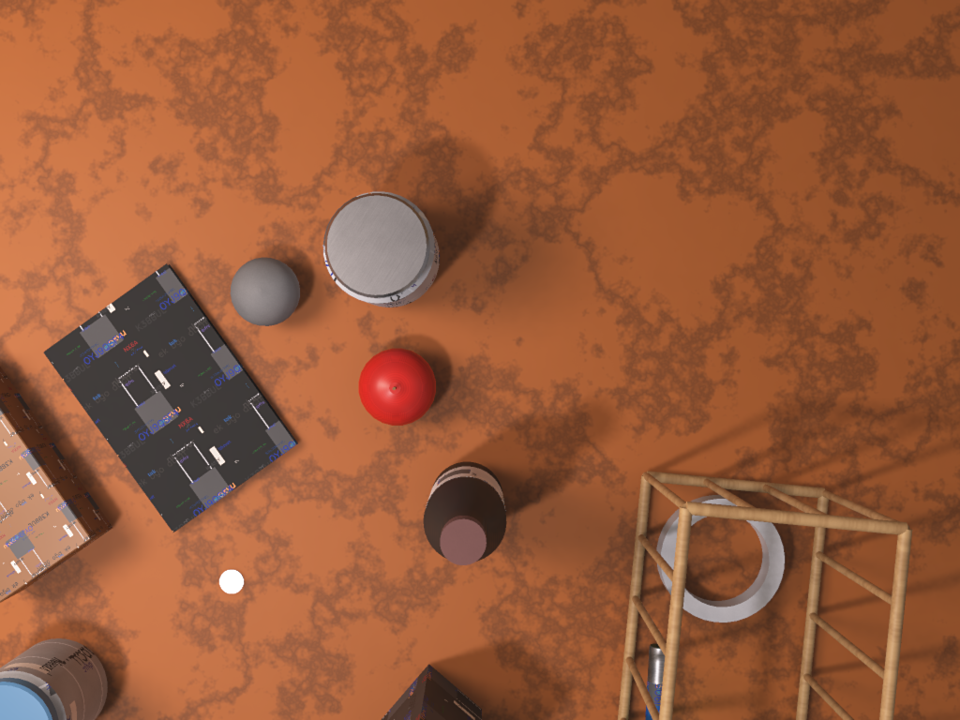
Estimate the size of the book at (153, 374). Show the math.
Real span ≈ 18.2 cm
Opposite edges: (106, 308), (235, 487)
Apparent span = √((235 − 106)² + (487 − 308)²) = 221 px
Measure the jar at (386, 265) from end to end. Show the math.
Real span ≈ 9.0 cm
Opposite edges: (357, 196), (403, 304)
Apparent span = √((403 − 357)² + (304 − 196)²) = 117 px
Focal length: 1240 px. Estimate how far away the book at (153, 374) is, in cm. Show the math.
Distance from the camera = focal length × real span ÷ apparent span = 1240 × 18.2 ÷ 221 = 102.1 cm
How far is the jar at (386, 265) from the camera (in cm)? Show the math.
Distance from the camera = focal length × real span ÷ apparent span = 1240 × 9.0 ÷ 117 = 95.4 cm
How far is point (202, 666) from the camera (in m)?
1.035
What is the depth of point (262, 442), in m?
1.022
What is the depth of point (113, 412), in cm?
102.2
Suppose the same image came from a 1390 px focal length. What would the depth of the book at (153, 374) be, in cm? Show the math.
Distance from the camera = focal length × real span ÷ apparent span = 1390 × 18.2 ÷ 221 = 114.5 cm
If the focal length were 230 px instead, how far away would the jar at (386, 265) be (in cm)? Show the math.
Distance from the camera = focal length × real span ÷ apparent span = 230 × 9.0 ÷ 117 = 17.7 cm
